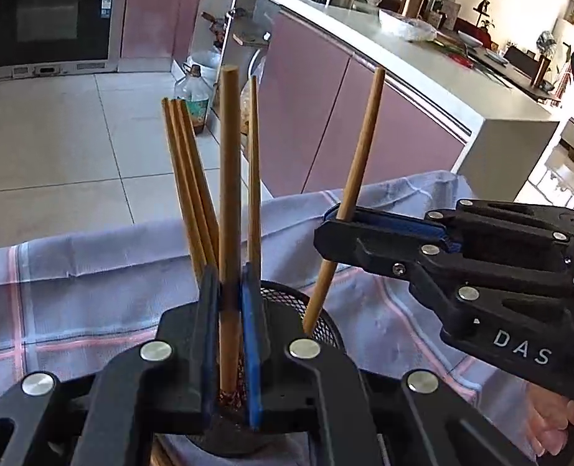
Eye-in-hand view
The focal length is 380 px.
the point at 438,257 depth value	14 centimetres
deeper object, the point at 396,32 vs the point at 134,391	the point at 396,32
the point at 413,150 or the point at 309,165 farther away	the point at 309,165
the point at 40,47 camera distance	166 centimetres
viewer distance to the point at 0,39	148 centimetres
distance the point at 396,32 to the point at 134,391	116 centimetres
true distance the point at 438,257 to the point at 40,47	235 centimetres
